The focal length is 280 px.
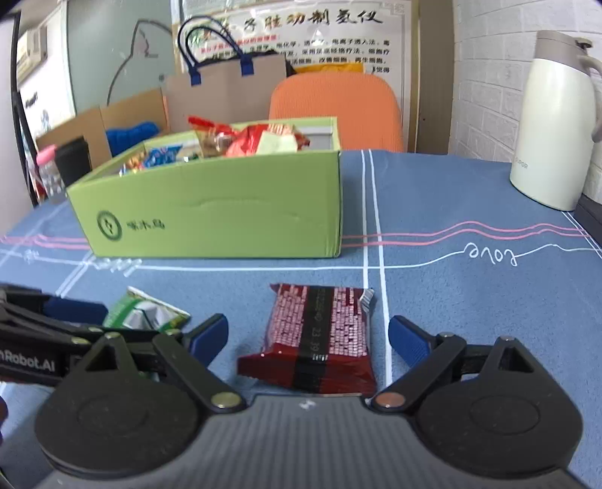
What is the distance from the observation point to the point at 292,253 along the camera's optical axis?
23.2 cm

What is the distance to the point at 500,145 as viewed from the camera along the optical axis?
574 millimetres

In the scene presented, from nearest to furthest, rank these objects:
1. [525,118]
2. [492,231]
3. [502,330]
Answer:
[502,330] → [492,231] → [525,118]

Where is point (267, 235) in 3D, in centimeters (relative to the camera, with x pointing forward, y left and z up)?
(22.4, 3.5, 1.3)

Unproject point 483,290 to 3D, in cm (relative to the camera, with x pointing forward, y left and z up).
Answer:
(18.7, -13.3, -3.0)

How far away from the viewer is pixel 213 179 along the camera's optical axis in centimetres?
19.8

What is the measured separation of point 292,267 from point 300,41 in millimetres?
996

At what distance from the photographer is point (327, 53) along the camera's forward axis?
2.775ft

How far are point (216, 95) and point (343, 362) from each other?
90.3 cm

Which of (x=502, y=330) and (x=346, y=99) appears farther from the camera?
(x=346, y=99)

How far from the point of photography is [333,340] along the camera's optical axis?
139 millimetres

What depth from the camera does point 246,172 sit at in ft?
0.633

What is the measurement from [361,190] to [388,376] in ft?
0.797

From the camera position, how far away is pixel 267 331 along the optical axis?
148mm

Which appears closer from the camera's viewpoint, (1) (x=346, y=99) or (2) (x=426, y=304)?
(2) (x=426, y=304)

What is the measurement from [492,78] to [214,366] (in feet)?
2.850

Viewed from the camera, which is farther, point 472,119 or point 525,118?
point 472,119

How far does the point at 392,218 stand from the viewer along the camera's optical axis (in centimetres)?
27.9

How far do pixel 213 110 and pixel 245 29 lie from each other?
0.405 meters

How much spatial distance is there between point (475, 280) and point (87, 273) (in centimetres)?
38.1

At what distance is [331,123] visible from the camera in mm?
309

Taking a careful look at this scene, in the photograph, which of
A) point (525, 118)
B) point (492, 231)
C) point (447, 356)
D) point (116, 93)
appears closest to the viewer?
point (447, 356)

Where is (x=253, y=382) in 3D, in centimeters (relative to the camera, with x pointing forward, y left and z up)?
(14.6, 3.3, -7.5)
